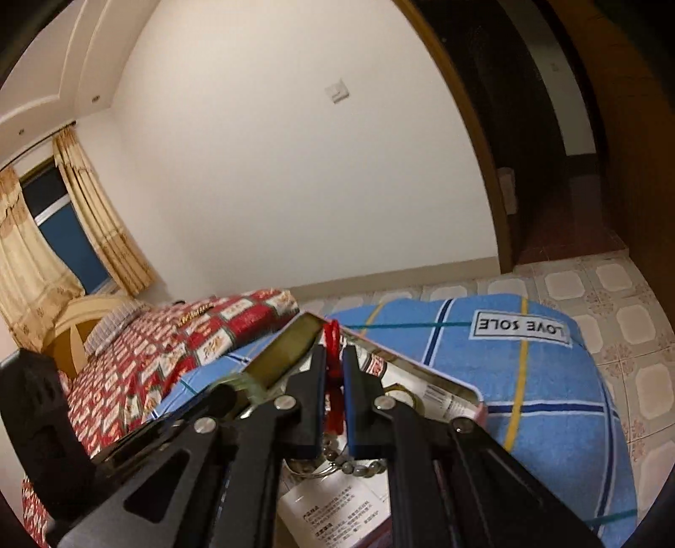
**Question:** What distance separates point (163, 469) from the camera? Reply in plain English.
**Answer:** The camera is 45 millimeters from point (163, 469).

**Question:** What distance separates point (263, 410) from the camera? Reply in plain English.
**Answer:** The camera is 74 millimeters from point (263, 410).

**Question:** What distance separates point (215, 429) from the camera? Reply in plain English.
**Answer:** The camera is 63 millimeters from point (215, 429).

